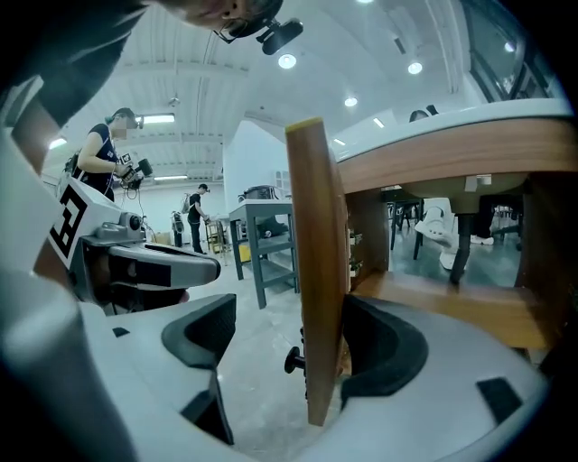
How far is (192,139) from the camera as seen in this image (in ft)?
8.21

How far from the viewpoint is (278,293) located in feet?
3.47

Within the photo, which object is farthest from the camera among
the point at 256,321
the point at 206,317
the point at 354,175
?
the point at 256,321

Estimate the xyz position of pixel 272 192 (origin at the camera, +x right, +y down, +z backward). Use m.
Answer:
(-0.292, -0.688, -2.649)

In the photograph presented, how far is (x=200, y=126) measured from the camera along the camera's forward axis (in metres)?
2.31

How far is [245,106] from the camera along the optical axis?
1.88 metres

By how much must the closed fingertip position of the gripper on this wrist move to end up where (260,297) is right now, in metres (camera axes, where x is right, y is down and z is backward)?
(-0.175, 0.431, -0.759)

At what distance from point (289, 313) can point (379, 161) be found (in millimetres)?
923

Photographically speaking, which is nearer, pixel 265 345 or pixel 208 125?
pixel 265 345

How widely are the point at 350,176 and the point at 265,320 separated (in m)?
0.90

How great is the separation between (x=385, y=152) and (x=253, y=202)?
78.7 centimetres

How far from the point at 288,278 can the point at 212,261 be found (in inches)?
38.20

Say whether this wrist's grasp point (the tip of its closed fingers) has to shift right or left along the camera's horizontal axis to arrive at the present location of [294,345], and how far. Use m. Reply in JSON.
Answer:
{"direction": "right", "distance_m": 0.046}

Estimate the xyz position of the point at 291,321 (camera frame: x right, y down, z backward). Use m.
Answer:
(0.026, 0.571, -0.723)

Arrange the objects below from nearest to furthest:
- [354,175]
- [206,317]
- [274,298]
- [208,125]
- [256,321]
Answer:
[206,317]
[354,175]
[256,321]
[274,298]
[208,125]

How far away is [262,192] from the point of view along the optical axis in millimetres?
2549

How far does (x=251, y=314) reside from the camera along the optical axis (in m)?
0.82

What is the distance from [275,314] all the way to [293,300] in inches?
7.13

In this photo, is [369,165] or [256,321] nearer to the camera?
[369,165]

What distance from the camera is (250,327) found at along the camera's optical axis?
0.70m

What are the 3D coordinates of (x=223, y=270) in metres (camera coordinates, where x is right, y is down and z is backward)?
(-0.881, 0.600, -1.743)

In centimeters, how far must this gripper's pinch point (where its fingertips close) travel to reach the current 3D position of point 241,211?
88.2

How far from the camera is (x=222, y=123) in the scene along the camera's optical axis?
2.40 meters

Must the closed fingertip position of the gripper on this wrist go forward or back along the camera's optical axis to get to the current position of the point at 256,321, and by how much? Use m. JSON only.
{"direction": "forward", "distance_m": 0.646}

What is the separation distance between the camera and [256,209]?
88.1 centimetres

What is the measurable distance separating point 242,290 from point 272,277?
429mm
